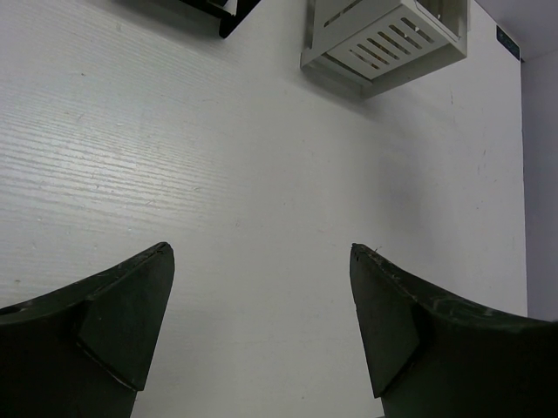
Euclidean distance to the white slatted box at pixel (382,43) from fingertips = 28.4 cm
